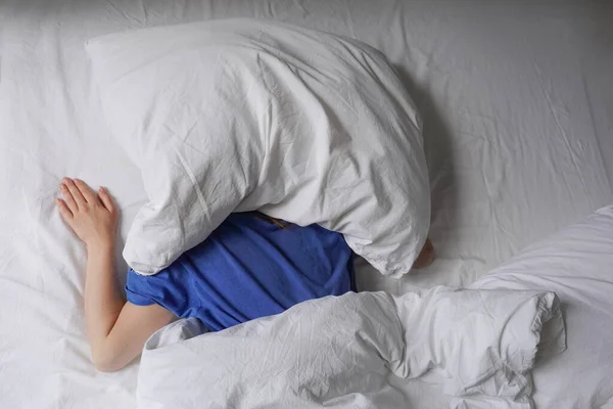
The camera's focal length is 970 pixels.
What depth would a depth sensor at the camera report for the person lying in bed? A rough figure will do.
I'd estimate 1.8 m.
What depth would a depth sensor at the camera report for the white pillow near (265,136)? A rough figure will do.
I'd estimate 1.7 m.
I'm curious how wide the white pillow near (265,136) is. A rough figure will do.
That'd be about 0.6 m.
